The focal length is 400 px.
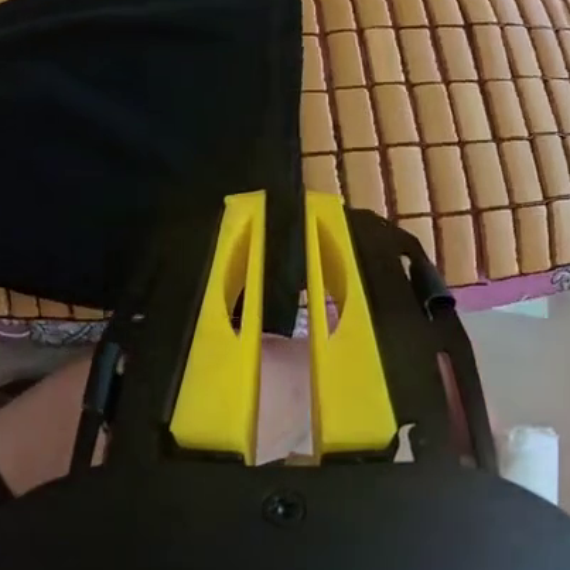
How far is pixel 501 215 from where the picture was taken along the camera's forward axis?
207 millimetres

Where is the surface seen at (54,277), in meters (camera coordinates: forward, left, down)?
(0.214, 0.136, 0.001)

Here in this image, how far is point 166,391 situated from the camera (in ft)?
0.230

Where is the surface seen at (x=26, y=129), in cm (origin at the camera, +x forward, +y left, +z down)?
(20.7, 16.6, -9.0)

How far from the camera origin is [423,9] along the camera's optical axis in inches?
8.10

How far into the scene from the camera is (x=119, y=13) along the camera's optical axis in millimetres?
199

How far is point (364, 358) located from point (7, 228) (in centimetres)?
23.6

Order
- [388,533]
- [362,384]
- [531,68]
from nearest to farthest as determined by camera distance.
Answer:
1. [388,533]
2. [362,384]
3. [531,68]

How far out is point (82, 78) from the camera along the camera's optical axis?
20.5 cm

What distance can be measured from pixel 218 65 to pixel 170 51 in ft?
0.108

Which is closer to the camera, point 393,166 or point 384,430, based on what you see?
point 384,430

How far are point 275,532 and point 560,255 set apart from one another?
0.772 ft

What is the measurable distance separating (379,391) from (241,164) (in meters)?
0.166

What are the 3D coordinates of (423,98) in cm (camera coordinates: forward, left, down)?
(20.8, -8.4, -10.8)

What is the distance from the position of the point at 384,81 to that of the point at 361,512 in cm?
22.4

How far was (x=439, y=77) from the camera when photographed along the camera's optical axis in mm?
208

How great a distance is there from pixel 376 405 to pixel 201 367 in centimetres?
3.2

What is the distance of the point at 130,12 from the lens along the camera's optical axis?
0.199 metres

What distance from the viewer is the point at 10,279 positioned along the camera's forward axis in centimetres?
21.8

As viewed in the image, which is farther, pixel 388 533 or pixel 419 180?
pixel 419 180

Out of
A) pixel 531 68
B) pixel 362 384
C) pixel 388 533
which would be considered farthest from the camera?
pixel 531 68

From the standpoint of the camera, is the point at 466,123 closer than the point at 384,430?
No

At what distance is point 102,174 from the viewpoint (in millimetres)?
208
